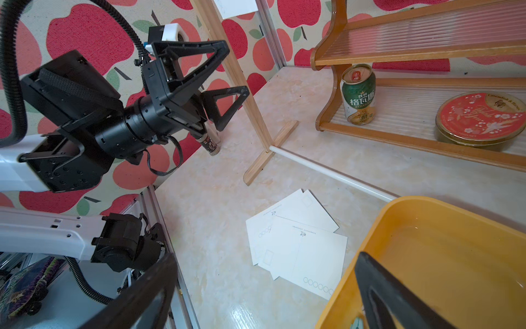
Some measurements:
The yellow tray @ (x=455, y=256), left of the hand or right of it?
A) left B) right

B

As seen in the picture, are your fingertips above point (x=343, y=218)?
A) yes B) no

B

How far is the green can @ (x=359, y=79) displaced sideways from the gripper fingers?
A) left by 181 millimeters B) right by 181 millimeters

B

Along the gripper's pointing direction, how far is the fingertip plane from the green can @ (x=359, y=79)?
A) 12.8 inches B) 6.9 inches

A

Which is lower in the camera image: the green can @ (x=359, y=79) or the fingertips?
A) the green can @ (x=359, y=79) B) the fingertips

B

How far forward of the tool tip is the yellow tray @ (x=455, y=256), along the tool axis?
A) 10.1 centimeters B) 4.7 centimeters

A

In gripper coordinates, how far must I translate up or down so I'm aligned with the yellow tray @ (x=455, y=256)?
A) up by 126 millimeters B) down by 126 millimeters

B

